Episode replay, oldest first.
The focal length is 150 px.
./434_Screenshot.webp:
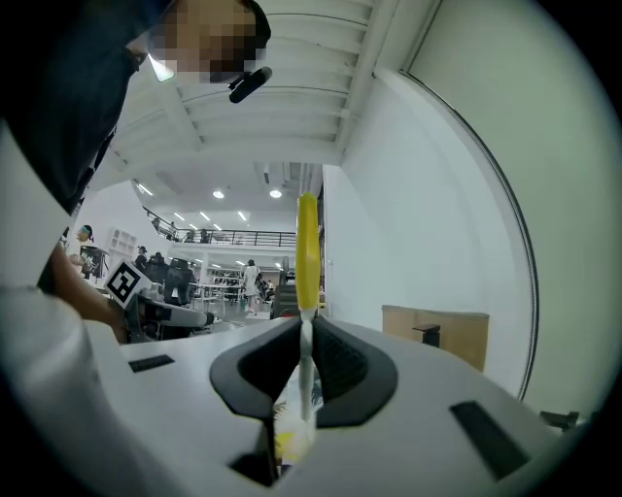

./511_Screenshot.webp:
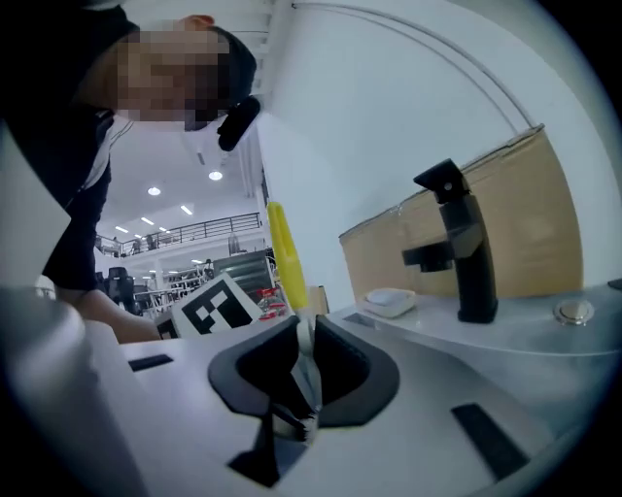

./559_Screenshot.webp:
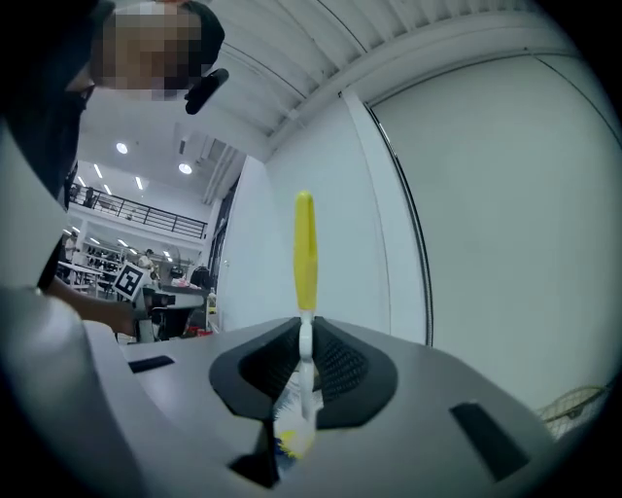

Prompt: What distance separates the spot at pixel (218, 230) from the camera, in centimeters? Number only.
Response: 425

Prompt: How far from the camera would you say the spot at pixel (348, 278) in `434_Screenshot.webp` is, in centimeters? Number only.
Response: 152

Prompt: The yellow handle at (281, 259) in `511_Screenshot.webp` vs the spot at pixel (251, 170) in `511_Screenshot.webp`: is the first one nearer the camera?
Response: Yes

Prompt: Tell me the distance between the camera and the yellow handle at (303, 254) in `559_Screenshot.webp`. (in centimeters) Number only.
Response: 10

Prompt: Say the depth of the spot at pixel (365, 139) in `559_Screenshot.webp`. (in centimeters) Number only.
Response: 64

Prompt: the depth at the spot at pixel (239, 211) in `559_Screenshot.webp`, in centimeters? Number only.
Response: 203

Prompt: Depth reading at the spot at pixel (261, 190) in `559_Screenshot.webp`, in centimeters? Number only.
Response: 157

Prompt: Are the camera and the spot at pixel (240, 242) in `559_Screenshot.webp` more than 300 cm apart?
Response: No

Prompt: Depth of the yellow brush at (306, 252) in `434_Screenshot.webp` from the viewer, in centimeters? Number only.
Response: 10

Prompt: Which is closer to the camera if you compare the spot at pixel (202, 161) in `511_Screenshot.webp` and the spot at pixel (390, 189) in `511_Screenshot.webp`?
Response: spot at pixel (390, 189) in `511_Screenshot.webp`

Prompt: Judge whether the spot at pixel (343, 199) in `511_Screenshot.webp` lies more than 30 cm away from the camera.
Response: Yes

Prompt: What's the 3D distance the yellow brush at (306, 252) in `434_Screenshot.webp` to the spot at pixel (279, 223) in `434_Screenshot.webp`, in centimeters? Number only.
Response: 698

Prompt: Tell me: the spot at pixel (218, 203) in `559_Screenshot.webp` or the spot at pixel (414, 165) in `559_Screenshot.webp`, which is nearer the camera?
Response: spot at pixel (414, 165) in `559_Screenshot.webp`

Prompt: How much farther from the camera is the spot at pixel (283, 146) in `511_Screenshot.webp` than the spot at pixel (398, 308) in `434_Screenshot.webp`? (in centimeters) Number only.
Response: 49

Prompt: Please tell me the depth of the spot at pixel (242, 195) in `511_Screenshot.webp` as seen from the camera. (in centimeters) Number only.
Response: 652

